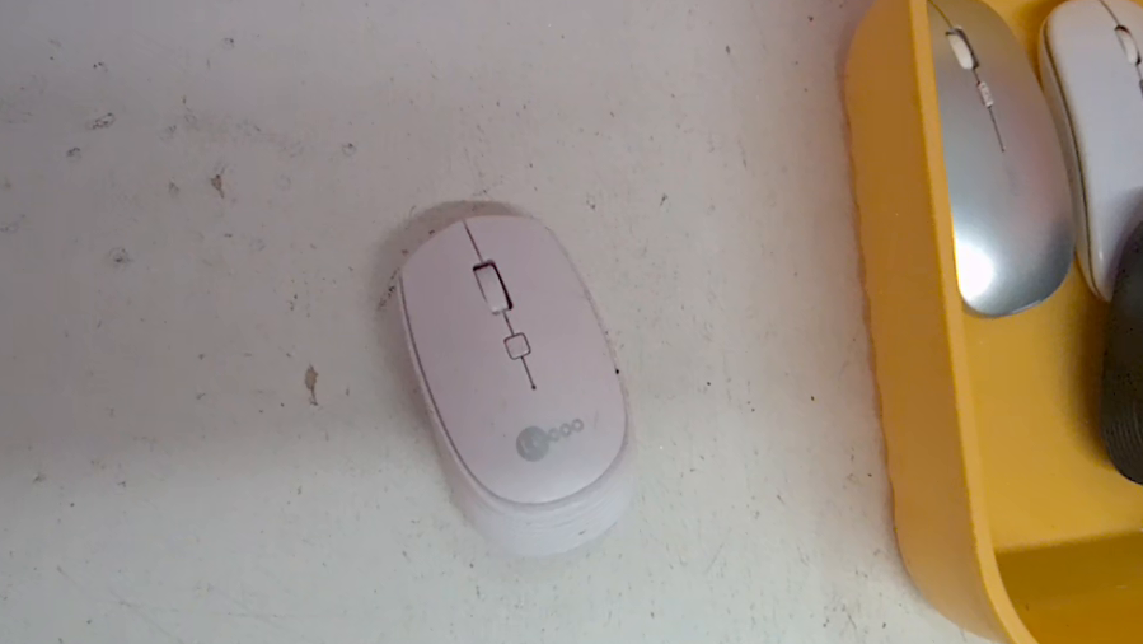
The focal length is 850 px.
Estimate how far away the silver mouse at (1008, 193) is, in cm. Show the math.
Physical size ≈ 10.1 cm
Edges: (986, 10), (1022, 310)
Apparent size = √((1022 - 986)² + (310 - 10)²) = 302 px
Distance from the camera = focal length × physical size / apparent size = 850 × 10.1 / 302 = 28.4 cm
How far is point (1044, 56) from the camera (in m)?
0.312
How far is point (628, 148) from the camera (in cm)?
29.2
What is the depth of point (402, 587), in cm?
26.2
